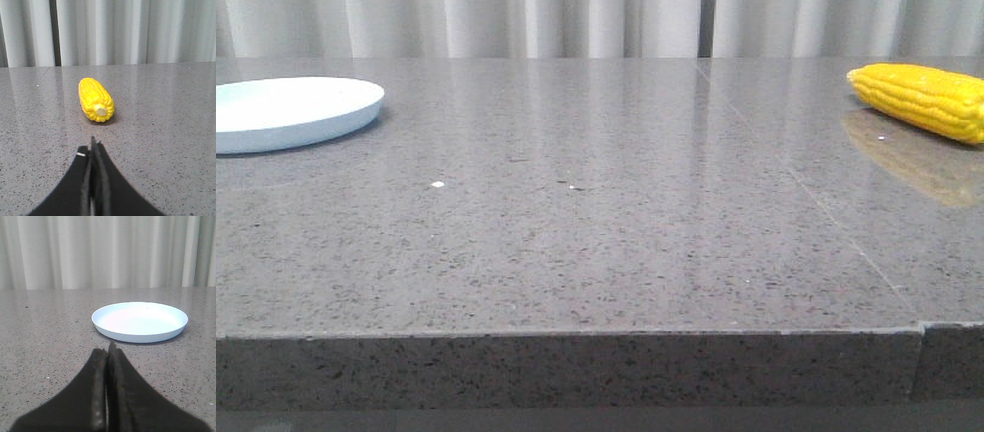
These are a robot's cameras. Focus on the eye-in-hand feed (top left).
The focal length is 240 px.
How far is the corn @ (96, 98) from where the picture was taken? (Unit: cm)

Around 36.2 centimetres.

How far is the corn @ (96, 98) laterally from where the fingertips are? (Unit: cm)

Right 0.8 centimetres.

